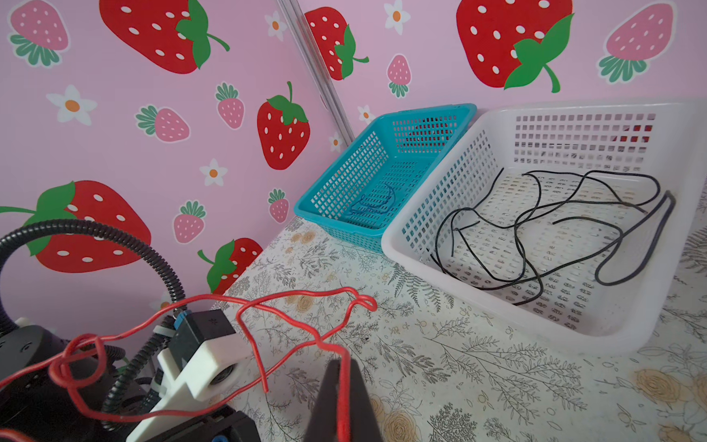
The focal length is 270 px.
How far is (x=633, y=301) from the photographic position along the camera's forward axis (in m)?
0.229

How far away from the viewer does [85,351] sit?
0.187m

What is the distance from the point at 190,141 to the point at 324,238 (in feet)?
1.206

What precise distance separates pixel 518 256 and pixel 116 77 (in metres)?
0.758

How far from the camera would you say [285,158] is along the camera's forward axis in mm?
776

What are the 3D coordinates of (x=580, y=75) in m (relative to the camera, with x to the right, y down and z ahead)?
(0.374, -0.224, 0.464)

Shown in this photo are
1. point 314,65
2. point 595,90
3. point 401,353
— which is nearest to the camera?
point 401,353

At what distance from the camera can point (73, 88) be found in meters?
0.465

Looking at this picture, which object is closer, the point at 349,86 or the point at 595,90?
the point at 595,90

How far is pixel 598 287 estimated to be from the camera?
1.082ft

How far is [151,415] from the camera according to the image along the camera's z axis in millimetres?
172

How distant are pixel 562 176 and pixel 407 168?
30.6 centimetres

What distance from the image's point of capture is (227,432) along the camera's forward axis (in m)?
0.208

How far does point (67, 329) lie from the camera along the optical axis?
1.681ft

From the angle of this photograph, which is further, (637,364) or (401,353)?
(401,353)

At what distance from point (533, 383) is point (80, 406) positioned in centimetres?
39.8

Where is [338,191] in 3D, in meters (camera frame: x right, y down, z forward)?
(-0.036, -0.065, 0.636)
